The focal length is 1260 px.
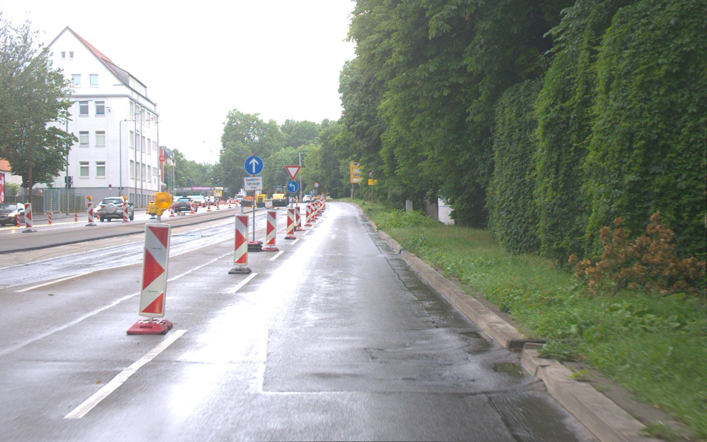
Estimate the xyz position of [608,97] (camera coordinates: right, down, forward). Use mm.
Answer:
(4254, -1952, 20891)

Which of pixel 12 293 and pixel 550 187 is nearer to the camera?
pixel 12 293

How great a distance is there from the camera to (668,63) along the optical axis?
17883 millimetres

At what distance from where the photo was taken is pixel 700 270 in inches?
648

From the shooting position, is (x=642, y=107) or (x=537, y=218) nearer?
(x=642, y=107)

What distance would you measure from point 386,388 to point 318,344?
9.95 ft

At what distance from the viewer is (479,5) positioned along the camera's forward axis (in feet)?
99.8

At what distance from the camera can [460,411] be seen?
30.1 ft

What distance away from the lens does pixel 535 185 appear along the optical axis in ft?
95.3

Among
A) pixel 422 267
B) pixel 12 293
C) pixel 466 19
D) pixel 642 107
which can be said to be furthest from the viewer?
pixel 466 19

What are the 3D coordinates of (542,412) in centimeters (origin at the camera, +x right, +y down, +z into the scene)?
(139, 141, 914)

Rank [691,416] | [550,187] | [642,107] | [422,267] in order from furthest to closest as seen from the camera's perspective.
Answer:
[422,267] > [550,187] > [642,107] > [691,416]

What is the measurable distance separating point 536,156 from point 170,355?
1788cm

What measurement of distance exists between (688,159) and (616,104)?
5.00ft

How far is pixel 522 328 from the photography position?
1390cm

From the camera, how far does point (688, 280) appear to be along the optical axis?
17.7 metres

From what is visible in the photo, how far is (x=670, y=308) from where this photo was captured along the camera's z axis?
1448 cm

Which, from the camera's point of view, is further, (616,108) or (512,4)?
(512,4)

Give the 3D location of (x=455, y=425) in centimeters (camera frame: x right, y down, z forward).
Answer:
(72, 143, 865)

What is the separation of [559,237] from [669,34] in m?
6.13

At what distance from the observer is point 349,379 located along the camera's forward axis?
10671 millimetres

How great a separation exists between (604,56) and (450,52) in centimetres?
1331

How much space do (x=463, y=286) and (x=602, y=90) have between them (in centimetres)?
438
